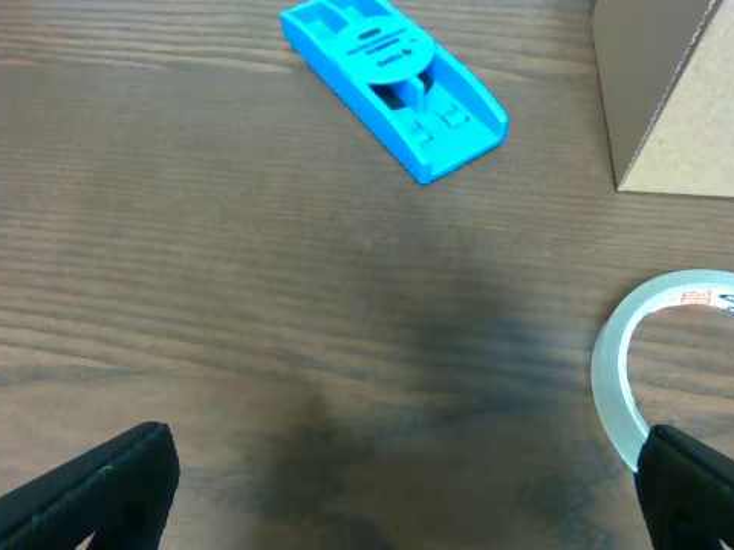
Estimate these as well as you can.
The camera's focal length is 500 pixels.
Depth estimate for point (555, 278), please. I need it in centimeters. 20.5
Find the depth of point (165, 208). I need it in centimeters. 24.3
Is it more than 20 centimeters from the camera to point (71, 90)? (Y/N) Y
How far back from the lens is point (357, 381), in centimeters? 19.1
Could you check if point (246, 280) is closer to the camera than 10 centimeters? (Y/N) N
